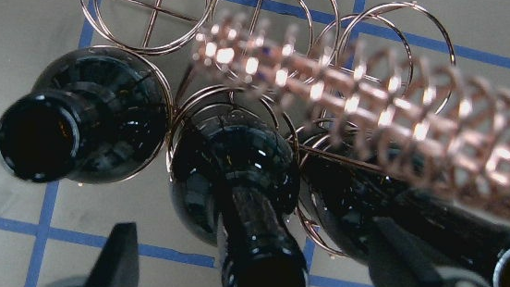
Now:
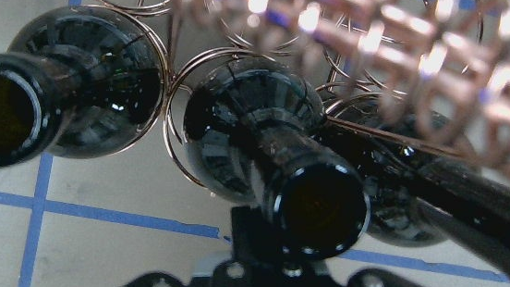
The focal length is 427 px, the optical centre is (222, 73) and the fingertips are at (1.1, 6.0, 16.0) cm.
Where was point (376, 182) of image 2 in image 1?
[357, 210]
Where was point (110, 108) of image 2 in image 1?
[123, 138]
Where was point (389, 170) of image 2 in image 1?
[368, 199]
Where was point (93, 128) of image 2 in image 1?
[107, 155]
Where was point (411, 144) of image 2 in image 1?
[388, 174]
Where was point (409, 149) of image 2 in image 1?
[387, 178]
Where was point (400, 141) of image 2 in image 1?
[377, 171]
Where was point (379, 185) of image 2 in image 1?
[361, 213]
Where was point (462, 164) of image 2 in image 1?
[432, 193]
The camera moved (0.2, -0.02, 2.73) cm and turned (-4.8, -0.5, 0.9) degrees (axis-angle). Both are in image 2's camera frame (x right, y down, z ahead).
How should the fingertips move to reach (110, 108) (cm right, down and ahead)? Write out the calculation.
In image 1: (123, 138)
Lens distortion: small
With the camera's turn undone = (123, 138) rotated by (4.8, 0.5, -0.9) degrees = (129, 103)
Parallax in x = 129 - 110 = 19 px
Pixels from centre = 129 - 222 = -93 px
Depth = (focal length * move right - pixels from centre * move ahead) / parallax = (427 * 0.2 - (-93) * 2.73) / 19 = (85.4 - (-253.89)) / 19 = 339.29 / 19 = 17.9 cm
Right of the camera = (x - centre x) * depth / focal length = (110 - 222) * 17.9 / 427 = -4.7 cm
Down from the camera = (y - centre y) * depth / focal length = (108 - 73) * 17.9 / 427 = 1.5 cm
From the fingertips = (right, down, depth) - fingertips = (-4.7, 1.5, 17.9) - (1.1, 6.0, 16.0) = (-5.8, -4.5, 1.9) cm
Between the fingers? no
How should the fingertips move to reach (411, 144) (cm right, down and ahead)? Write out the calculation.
In image 1: (388, 174)
Lens distortion: small
With the camera's turn undone = (388, 174) rotated by (4.8, 0.5, -0.9) degrees = (391, 135)
Parallax in x = 391 - 411 = -20 px
Pixels from centre = 391 - 222 = 169 px
Depth = (focal length * move right - pixels from centre * move ahead) / parallax = (427 * 0.2 - 169 * 2.73) / (-20) = (85.4 - 461.37) / (-20) = -375.97 / (-20) = 18.8 cm
Right of the camera = (x - centre x) * depth / focal length = (411 - 222) * 18.8 / 427 = 8.3 cm
Down from the camera = (y - centre y) * depth / focal length = (144 - 73) * 18.8 / 427 = 3.1 cm
From the fingertips = (right, down, depth) - fingertips = (8.3, 3.1, 18.8) - (1.1, 6.0, 16.0) = (7.2, -2.9, 2.8) cm
Between the fingers? no
